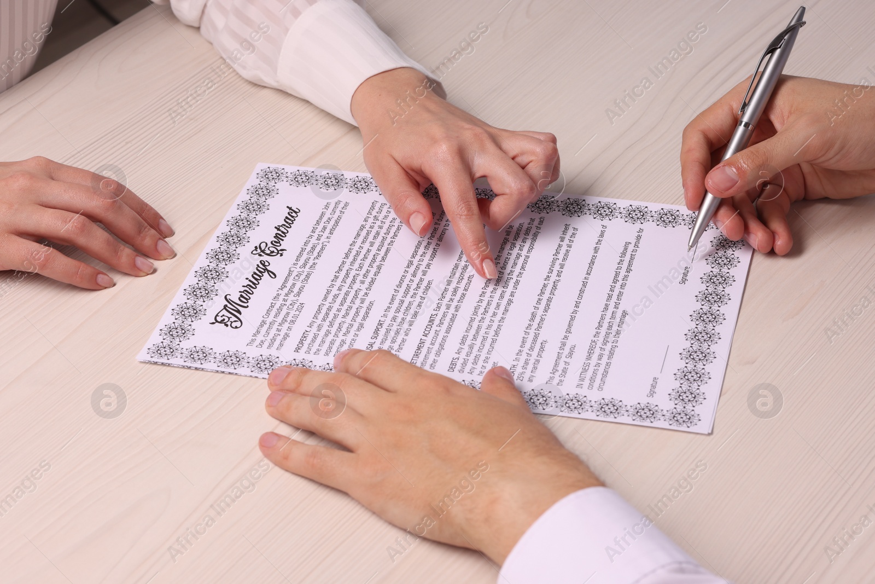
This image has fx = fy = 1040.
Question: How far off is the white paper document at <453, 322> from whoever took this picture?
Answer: It's roughly 52.0 centimeters from the lens.

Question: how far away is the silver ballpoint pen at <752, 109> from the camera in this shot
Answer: The camera is 54.2 centimeters from the silver ballpoint pen at <752, 109>.

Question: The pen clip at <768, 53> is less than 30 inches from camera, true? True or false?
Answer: True.

